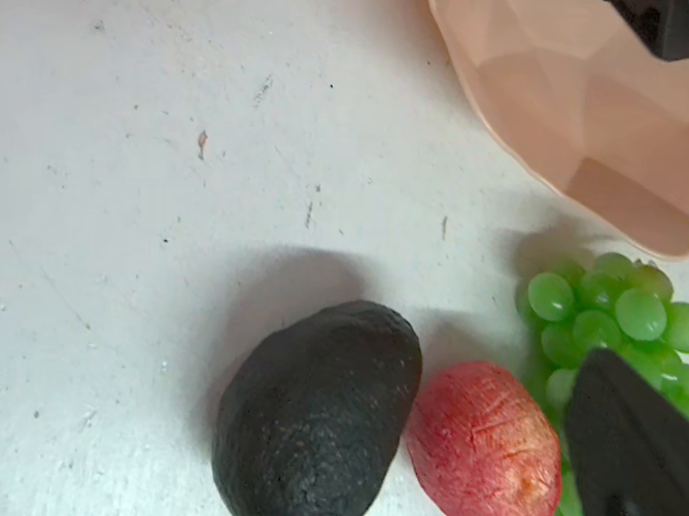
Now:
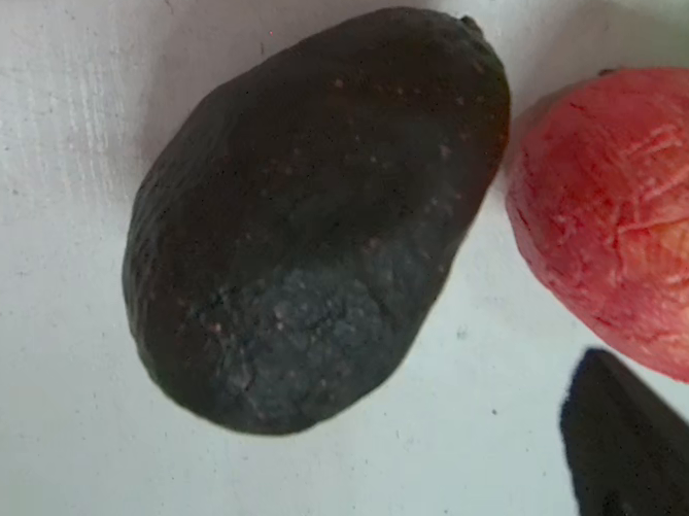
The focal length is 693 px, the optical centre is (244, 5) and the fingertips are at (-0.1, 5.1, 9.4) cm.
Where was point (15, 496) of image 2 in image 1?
out of view
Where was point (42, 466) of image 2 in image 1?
out of view
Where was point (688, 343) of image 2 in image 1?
[508, 498]
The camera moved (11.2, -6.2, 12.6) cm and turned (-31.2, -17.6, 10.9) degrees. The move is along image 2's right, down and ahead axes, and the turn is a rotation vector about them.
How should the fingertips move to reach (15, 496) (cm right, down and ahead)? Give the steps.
Match in image 1: out of view, so can't triangulate
Depth ~ 20.6 cm
Right of the camera ~ -6.8 cm
Down from the camera ~ 13.7 cm
From the fingertips = (right, down, depth) - fingertips = (-6.8, 13.7, 20.6) - (-0.1, 5.1, 9.4) = (-6.7, 8.6, 11.2) cm
Between the fingers? no
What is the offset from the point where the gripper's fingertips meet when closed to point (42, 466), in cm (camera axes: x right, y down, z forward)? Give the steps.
Match in image 1: out of view, so can't triangulate
Depth ~ 20.3 cm
Right of the camera ~ -5.9 cm
Down from the camera ~ 12.7 cm
From the fingertips = (right, down, depth) - fingertips = (-5.9, 12.7, 20.3) - (-0.1, 5.1, 9.4) = (-5.8, 7.6, 10.9) cm
Between the fingers? no
